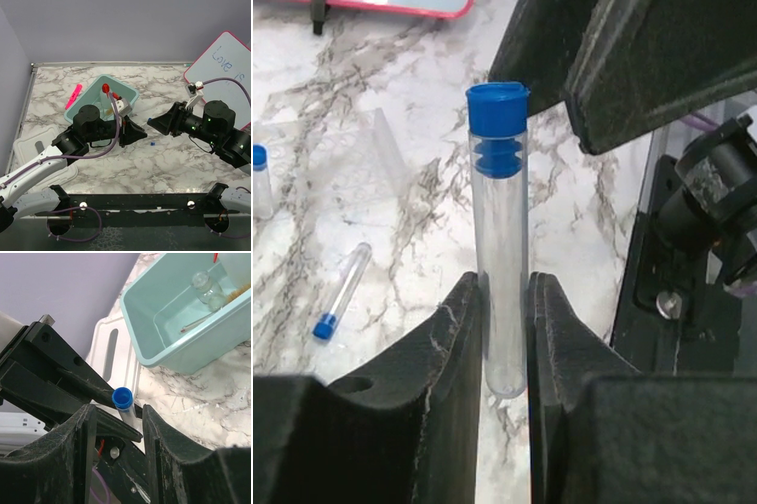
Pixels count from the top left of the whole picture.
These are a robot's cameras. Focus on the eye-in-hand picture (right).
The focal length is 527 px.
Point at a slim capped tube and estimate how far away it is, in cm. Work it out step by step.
Location: (340, 291)
Edges: (319, 338), (367, 243)
Size in the image = √((367 - 319)² + (338 - 243)²) = 106 px
Real size ≈ 8.6 cm
Distance = focal length · real size / size in the image = 527 · 8.6 / 106 = 42.8 cm
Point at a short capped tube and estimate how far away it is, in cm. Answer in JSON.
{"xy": [257, 177], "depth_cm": 37.0}
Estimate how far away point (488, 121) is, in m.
0.11
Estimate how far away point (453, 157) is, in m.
0.51
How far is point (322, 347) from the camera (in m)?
0.39
